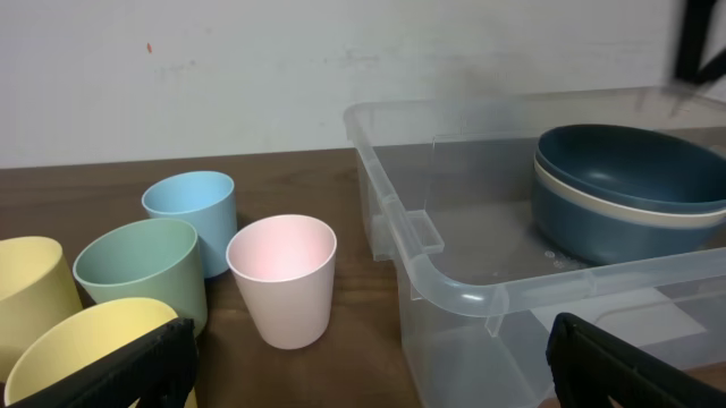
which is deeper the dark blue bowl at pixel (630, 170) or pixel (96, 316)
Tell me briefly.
Farther: the dark blue bowl at pixel (630, 170)
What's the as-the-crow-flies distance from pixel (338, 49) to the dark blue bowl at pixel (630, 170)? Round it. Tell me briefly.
About 0.39 m.
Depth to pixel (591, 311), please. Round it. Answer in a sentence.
Pixel (591, 311) sits about 0.17 m away.
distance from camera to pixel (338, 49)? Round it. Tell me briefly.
About 0.52 m.
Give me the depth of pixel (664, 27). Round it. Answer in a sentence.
The camera is 0.55 m from pixel (664, 27).
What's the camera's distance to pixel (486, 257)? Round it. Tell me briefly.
Close to 0.37 m.
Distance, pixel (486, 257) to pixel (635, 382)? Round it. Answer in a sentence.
I get 0.31 m.
